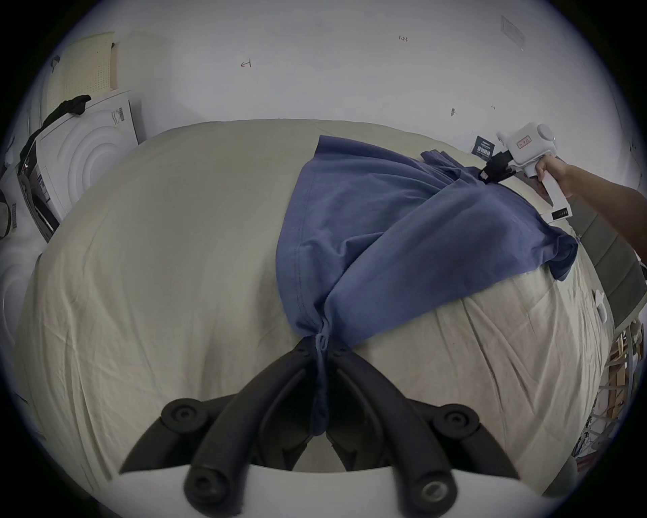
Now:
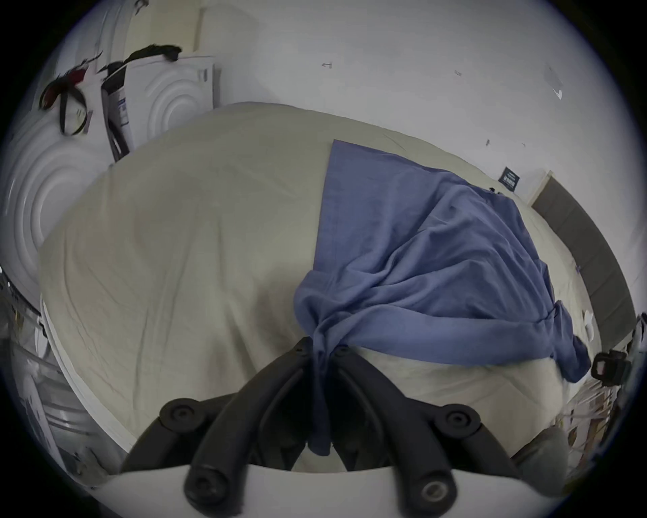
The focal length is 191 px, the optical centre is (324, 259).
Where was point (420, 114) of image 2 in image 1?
[366, 94]
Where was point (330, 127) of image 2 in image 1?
[241, 139]
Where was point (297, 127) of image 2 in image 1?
[195, 155]
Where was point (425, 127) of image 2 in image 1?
[376, 108]
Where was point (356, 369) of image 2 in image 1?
on the gripper
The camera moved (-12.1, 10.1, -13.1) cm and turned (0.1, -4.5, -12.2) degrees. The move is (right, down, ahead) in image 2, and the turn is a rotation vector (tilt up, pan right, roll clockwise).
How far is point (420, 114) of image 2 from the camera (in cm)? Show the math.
Same point in image 1: (366, 94)
Lens distortion: too large to triangulate
Estimated depth: about 71.4 cm
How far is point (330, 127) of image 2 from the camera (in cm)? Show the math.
Same point in image 1: (241, 139)
Lens distortion: too large to triangulate
Estimated depth: about 51.2 cm
